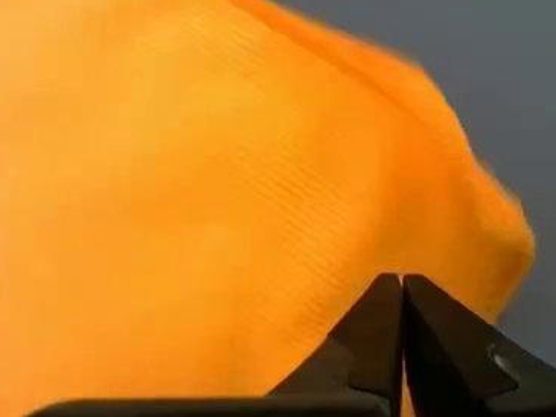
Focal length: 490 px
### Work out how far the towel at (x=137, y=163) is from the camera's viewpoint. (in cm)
about 14.0 cm

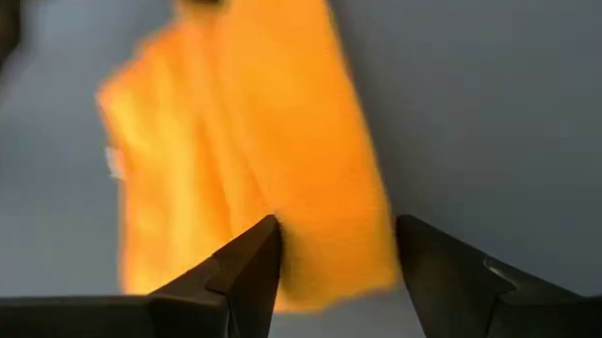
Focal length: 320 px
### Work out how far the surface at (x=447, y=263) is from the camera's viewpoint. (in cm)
about 7.2 cm

